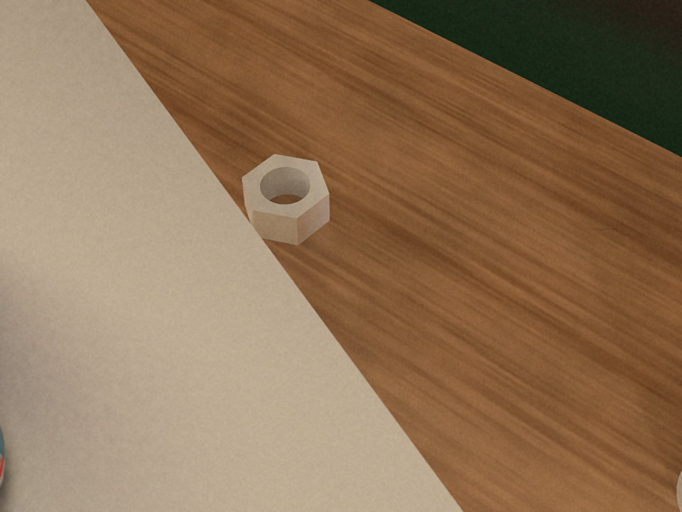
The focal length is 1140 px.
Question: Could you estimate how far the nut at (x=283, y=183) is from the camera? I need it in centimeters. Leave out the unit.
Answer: 57.7

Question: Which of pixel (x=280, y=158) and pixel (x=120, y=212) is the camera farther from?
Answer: pixel (x=280, y=158)

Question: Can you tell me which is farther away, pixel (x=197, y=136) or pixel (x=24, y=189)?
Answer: pixel (x=197, y=136)

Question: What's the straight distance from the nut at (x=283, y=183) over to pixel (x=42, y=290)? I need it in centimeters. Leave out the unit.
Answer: 26.6

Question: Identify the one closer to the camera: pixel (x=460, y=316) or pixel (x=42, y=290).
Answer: pixel (x=42, y=290)

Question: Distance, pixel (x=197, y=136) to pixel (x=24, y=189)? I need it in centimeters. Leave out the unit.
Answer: 27.0

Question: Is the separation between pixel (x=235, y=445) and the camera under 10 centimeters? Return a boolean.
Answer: False

